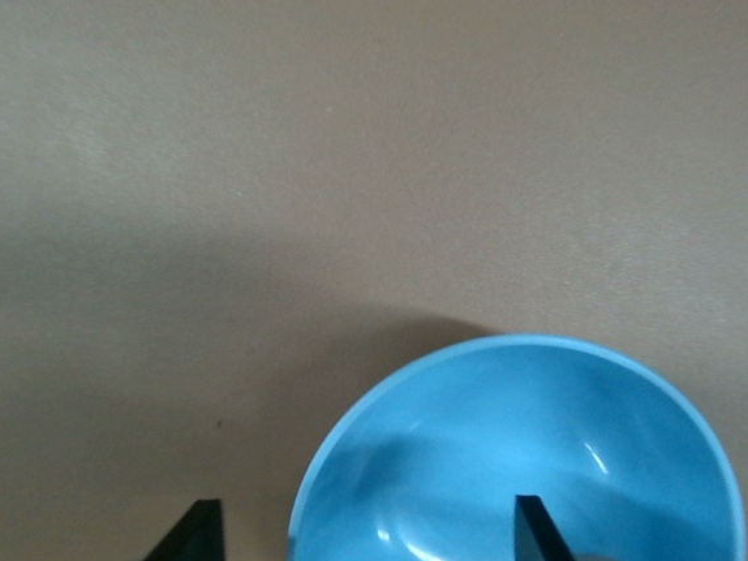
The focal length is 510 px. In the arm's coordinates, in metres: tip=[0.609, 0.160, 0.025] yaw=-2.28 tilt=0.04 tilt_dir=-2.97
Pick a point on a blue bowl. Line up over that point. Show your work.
Blue bowl: at (403, 526)
Going straight down, the gripper lands at: (373, 480)
Offset right in the image ≈ 0.010 m
Offset up in the image ≈ -0.019 m
Image right, in the arm's axes = (cos(yaw), sin(yaw)) = (cos(-2.28), sin(-2.28)) = (-0.651, -0.759)
Image up, in the arm's axes = (-sin(yaw), cos(yaw)) = (0.759, -0.651)
Move = offset right × image right + offset up × image up = 0.010 × (-0.651, -0.759) + (-0.019) × (0.759, -0.651) = (-0.021, 0.005) m
New position = tip + move = (0.609, 0.160) + (-0.021, 0.005) = (0.588, 0.165) m
Distance to move = √((-0.021)² + 0.005²) = 0.022 m
Already lined up (within 0.02 m)? 0.022 ≥ 0.02, so no
